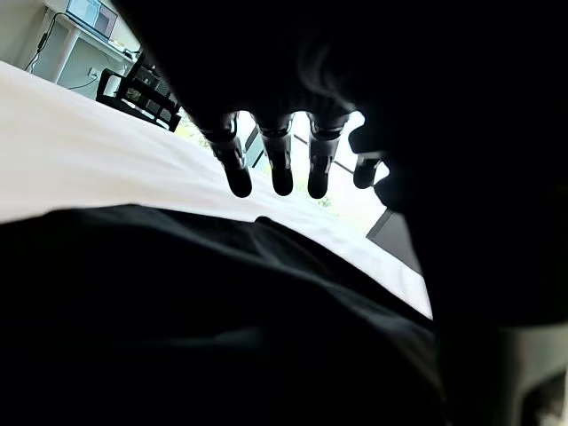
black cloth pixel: (221, 311)
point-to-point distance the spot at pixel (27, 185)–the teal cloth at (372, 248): can't see any teal cloth
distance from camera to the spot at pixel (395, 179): 0.07 meters
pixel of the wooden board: not in frame
